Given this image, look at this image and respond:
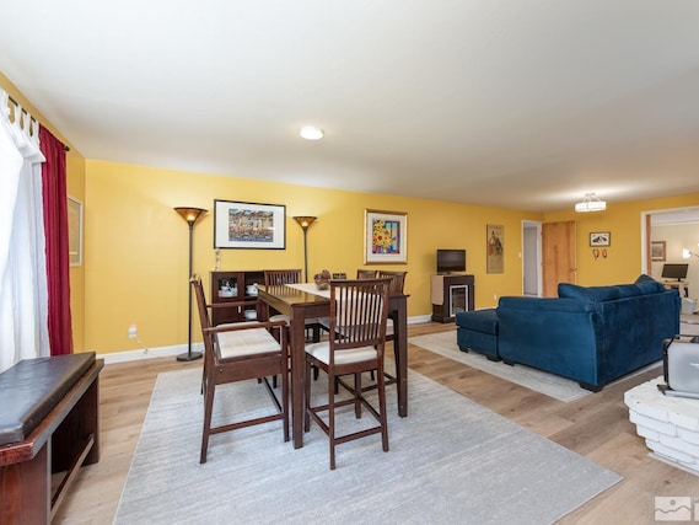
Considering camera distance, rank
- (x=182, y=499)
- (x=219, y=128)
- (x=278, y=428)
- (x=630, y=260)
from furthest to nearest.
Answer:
(x=630, y=260)
(x=219, y=128)
(x=278, y=428)
(x=182, y=499)

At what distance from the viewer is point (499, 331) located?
11.4 ft

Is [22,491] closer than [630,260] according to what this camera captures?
Yes

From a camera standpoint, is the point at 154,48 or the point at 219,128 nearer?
the point at 154,48

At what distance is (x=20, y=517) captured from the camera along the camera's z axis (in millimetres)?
1260

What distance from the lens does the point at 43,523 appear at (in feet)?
4.24

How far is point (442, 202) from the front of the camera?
6.19 metres

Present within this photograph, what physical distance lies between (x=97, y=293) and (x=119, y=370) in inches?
36.6

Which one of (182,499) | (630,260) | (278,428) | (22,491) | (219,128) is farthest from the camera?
(630,260)

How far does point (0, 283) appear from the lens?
182 cm

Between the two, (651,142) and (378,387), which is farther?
(651,142)

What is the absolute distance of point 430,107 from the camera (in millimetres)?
2402

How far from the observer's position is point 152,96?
229cm

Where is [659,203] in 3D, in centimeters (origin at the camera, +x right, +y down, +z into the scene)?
(566, -107, 561)

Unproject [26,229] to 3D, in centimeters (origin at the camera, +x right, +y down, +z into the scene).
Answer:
(-202, -21, 211)

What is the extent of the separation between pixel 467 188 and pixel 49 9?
4.84 metres

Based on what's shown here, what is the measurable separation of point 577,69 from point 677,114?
136cm

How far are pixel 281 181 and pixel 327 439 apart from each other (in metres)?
3.47

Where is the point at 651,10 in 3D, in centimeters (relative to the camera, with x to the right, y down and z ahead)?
(140, -117, 143)

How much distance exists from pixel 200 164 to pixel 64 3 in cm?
235

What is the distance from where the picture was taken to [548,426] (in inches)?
84.9

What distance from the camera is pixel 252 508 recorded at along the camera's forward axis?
153 cm

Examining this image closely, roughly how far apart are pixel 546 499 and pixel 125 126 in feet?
12.6
